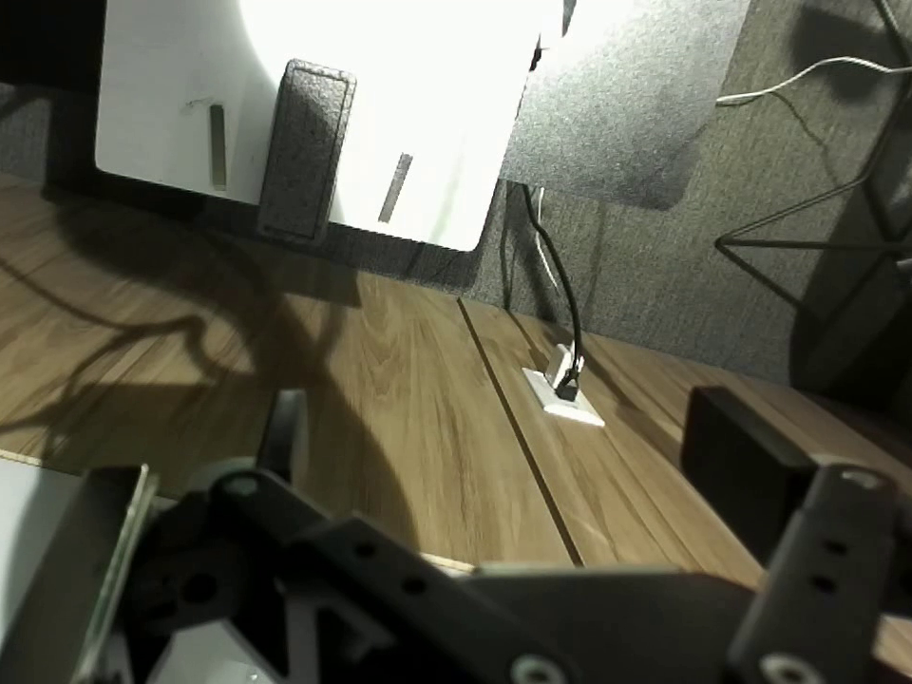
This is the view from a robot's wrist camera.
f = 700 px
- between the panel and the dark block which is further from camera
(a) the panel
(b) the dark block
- a
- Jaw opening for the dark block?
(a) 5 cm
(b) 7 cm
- a
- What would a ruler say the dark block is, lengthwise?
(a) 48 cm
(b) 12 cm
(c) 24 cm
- b
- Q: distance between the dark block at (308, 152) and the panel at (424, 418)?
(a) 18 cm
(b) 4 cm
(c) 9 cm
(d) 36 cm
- d
